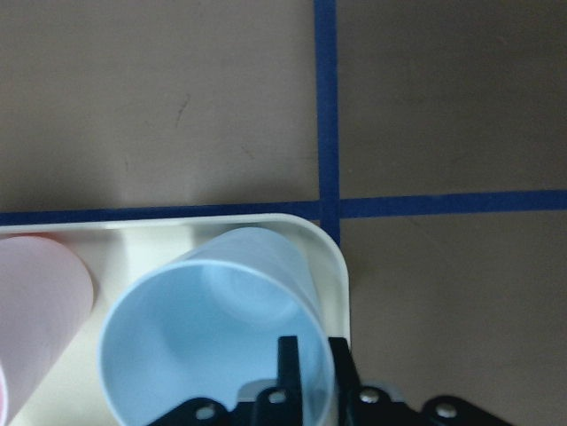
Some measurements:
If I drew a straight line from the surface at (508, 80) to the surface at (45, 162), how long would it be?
about 22.4 centimeters
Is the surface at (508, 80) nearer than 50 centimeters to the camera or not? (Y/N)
Y
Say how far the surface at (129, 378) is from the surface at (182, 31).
about 15.1 centimeters
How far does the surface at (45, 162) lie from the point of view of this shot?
about 20.4 centimeters
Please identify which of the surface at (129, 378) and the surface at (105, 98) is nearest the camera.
the surface at (129, 378)
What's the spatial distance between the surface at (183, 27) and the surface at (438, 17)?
about 11.4 centimeters
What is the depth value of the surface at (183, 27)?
about 18.7 centimeters
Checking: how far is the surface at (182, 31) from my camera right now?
about 18.7 centimeters
